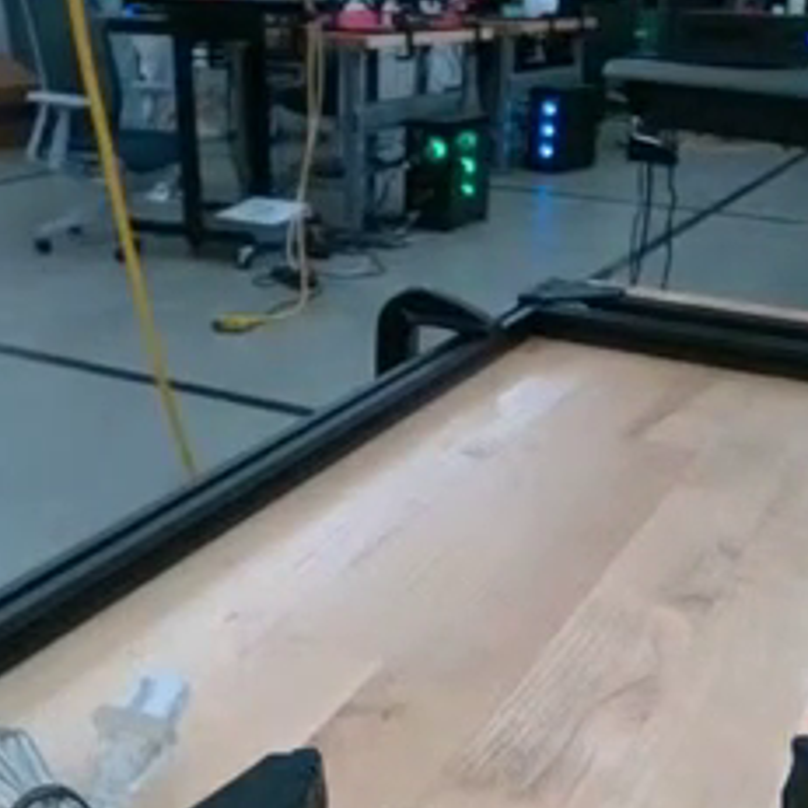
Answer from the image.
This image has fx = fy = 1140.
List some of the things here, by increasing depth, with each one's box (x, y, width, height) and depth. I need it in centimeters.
1. black computer tower: [406, 115, 84, 116], 466.6 cm
2. black computer tower: [521, 87, 81, 84], 521.7 cm

